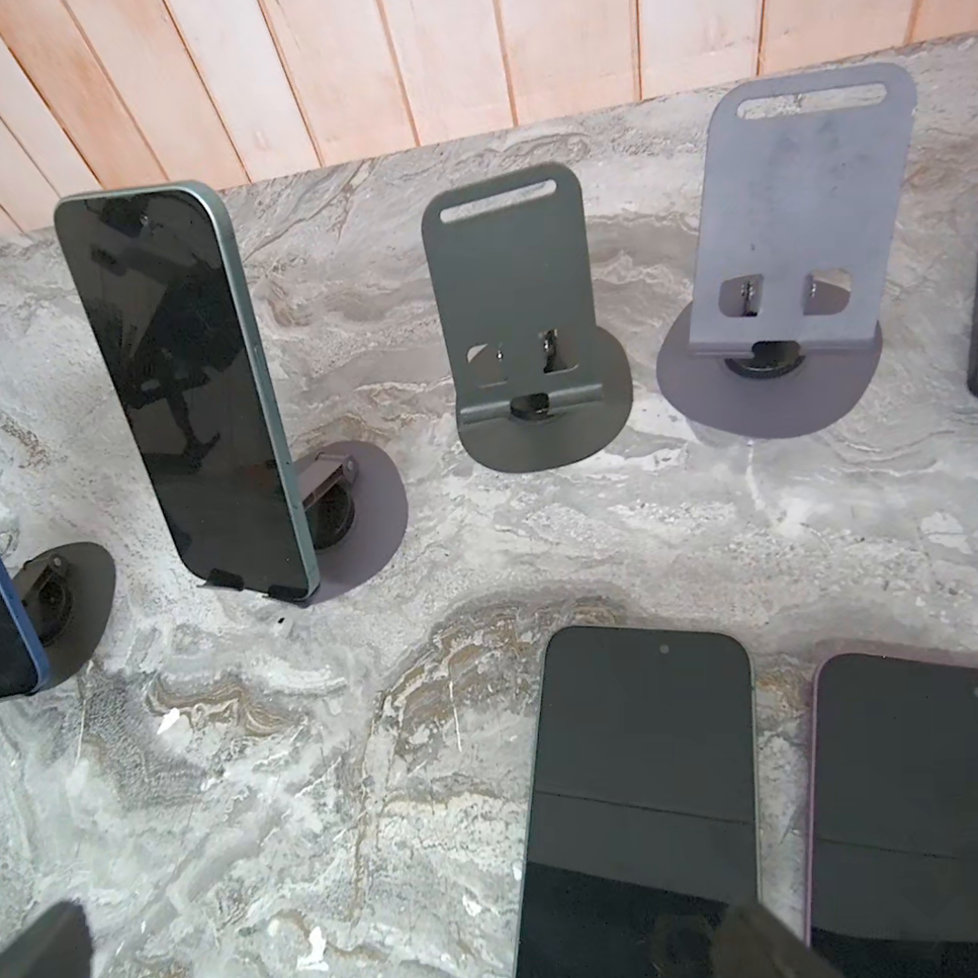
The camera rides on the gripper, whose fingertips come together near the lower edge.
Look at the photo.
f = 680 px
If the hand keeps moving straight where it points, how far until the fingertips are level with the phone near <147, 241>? 6.8 inches
